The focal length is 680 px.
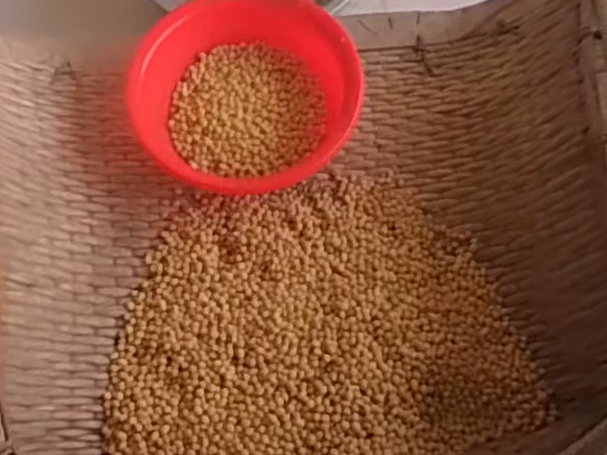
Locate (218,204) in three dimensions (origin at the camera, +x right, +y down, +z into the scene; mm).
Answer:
(-87, -23, 690)

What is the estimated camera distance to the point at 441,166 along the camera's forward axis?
71.3 cm

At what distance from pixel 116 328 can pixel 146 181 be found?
0.16m

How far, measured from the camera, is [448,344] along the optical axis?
0.62 meters

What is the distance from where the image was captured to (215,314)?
0.63 meters

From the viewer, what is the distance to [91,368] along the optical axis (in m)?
0.61

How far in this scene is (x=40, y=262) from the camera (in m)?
0.60

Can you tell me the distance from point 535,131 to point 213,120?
12.50 inches

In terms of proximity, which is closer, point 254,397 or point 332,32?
point 254,397

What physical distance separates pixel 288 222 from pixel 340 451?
0.746ft

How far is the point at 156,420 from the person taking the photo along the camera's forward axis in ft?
1.95

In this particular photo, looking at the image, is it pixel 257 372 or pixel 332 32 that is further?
pixel 332 32

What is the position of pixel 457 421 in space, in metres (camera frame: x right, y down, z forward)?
(0.141, 0.178, 0.618)

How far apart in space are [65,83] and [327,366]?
1.310ft

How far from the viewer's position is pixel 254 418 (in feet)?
1.92

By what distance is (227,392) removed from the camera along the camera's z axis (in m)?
0.60

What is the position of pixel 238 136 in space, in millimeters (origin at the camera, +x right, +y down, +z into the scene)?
(-65, -90, 684)

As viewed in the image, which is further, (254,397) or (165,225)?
(165,225)

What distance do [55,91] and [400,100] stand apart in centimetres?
36.3

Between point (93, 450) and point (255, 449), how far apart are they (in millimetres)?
146

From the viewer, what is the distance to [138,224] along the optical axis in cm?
67.9
